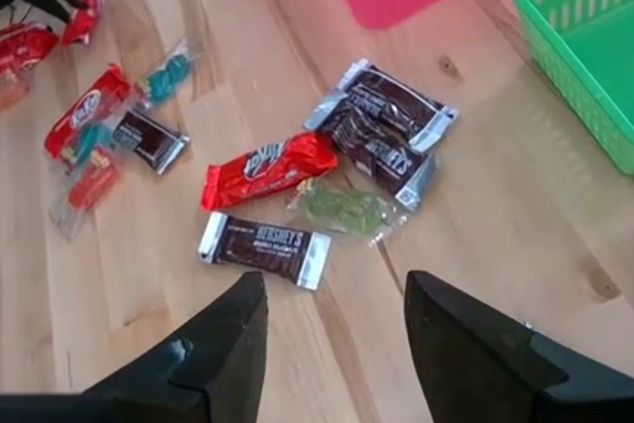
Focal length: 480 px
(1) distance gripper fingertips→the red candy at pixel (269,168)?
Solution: 0.181 m
